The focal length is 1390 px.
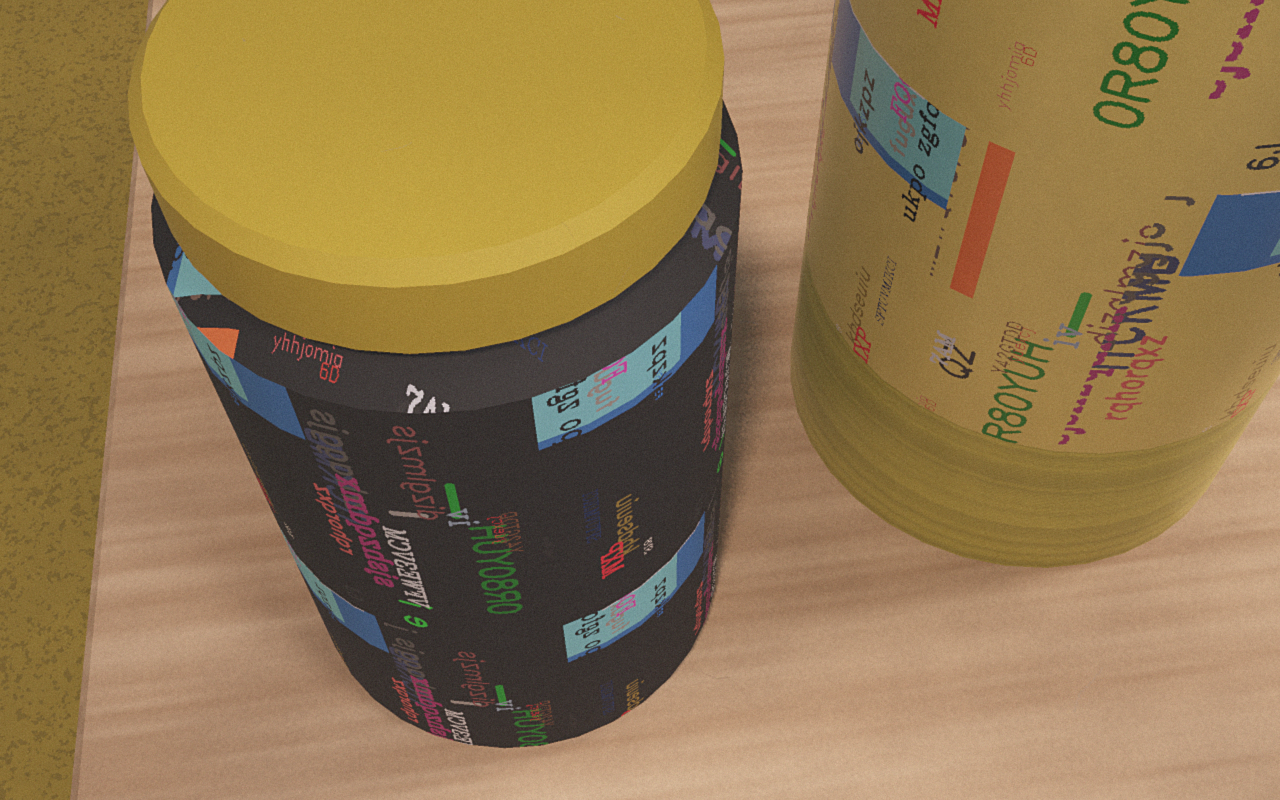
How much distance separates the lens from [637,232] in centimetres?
14.5

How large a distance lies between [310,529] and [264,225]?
5.8cm

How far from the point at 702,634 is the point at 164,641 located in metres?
0.10

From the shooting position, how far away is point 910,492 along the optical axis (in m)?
0.25

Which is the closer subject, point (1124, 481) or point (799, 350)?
point (1124, 481)

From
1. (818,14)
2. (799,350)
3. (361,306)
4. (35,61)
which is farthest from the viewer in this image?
(35,61)

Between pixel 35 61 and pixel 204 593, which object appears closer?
pixel 204 593

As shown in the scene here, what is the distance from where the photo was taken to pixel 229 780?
237mm

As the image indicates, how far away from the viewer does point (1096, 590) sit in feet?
0.84

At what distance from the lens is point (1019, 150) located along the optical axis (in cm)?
17.9

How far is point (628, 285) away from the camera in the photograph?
151 millimetres

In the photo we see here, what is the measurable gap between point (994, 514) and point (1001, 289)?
0.06 meters

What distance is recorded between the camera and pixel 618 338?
0.504ft

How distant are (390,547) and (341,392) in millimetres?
33

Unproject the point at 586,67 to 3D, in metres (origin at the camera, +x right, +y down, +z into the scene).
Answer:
(-0.006, -0.036, 0.152)

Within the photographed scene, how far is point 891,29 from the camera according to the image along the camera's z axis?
7.28 inches

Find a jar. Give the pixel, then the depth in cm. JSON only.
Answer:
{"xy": [464, 327], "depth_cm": 14.3}

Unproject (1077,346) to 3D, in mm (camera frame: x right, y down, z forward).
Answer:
(64, -8, 203)
